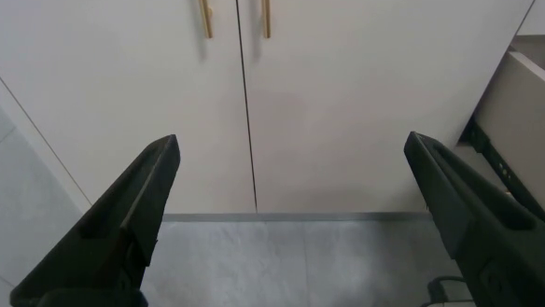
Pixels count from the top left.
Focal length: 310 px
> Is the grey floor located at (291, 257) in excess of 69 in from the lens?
No
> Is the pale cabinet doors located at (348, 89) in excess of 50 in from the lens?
No
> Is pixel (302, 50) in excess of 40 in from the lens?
No
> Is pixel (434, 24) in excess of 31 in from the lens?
No
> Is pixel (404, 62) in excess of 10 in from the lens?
Yes
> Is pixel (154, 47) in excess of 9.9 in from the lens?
Yes
